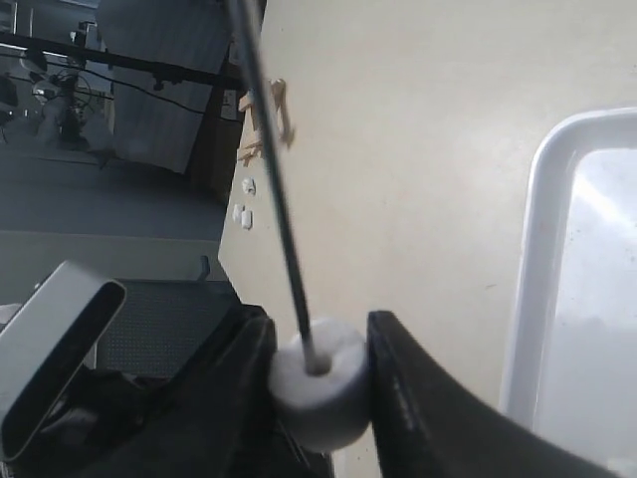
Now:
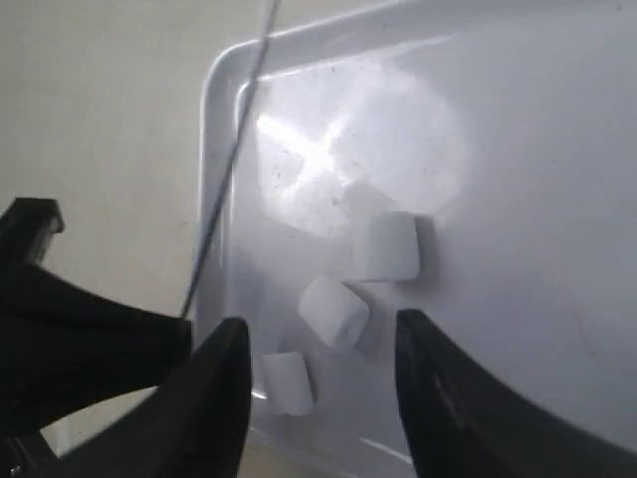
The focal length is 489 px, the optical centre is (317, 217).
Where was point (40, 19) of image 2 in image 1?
[338, 79]
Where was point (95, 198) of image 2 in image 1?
[387, 246]
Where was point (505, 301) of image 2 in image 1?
out of view
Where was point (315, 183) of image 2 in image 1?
out of view
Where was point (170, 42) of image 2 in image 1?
[486, 107]
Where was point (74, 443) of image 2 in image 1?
[354, 469]
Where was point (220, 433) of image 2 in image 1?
on the gripper
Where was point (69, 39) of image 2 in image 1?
[368, 99]
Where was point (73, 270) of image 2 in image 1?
[360, 308]
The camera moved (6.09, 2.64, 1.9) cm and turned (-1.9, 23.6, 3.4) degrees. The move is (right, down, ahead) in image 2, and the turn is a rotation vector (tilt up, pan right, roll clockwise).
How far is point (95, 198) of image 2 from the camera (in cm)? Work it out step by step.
Same point in image 1: (387, 246)
Lens distortion: small
Corrected for the turn = (387, 246) rotated by (1.9, -23.6, -3.4) degrees = (183, 232)
Parallax in x = 183 - 95 = 88 px
Pixels from centre = 183 - 317 = -134 px
Depth = (focal length * move right - pixels from centre * move ahead) / parallax = (489 * 6.09 - (-134) * 1.9) / 88 = (2978.01 - (-254.6)) / 88 = 3232.61 / 88 = 36.7 cm
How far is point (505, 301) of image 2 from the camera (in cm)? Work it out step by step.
Same point in image 1: out of view, so can't triangulate
Depth by eye ≈ 17.1 cm
